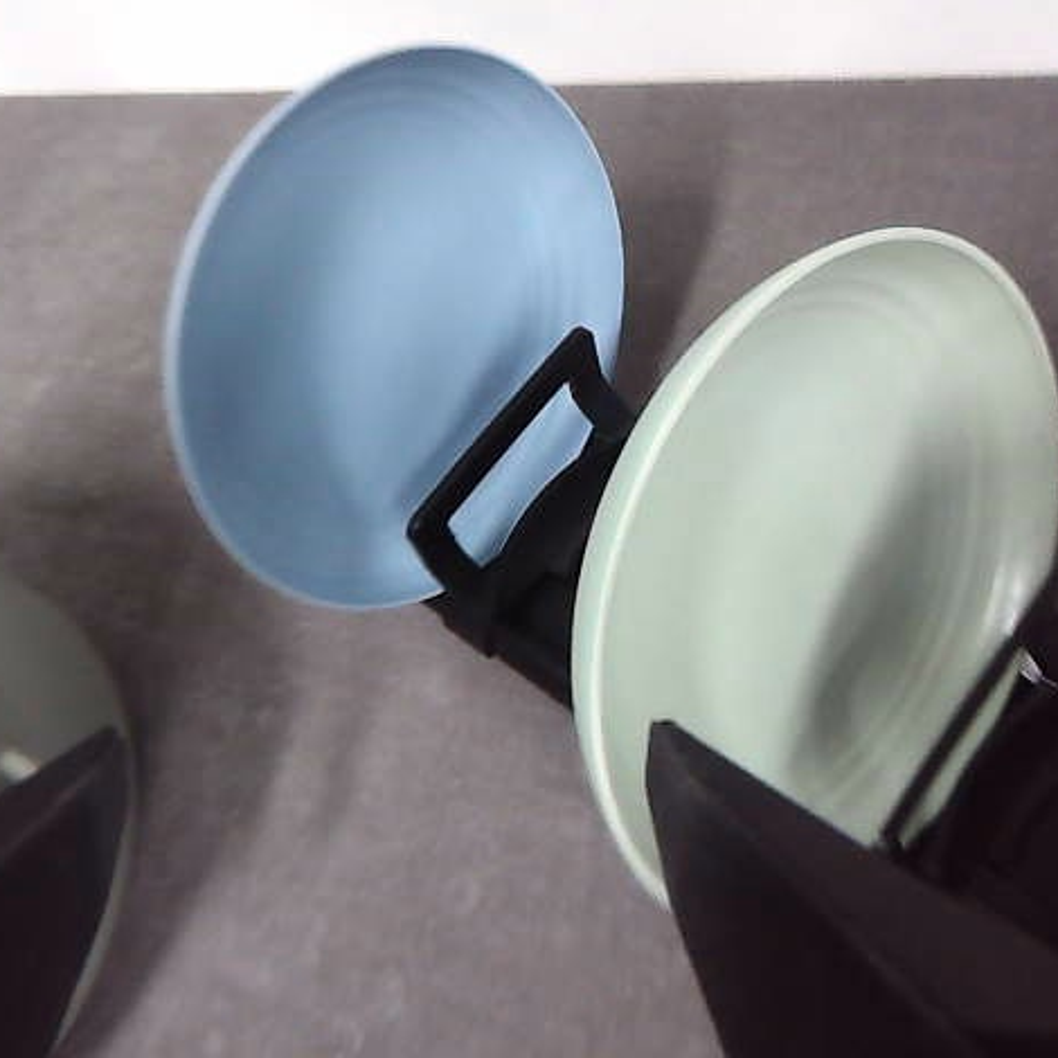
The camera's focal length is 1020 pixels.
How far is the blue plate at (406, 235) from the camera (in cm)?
35.2
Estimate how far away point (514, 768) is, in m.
0.391
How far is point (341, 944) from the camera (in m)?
0.378
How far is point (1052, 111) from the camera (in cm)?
46.2
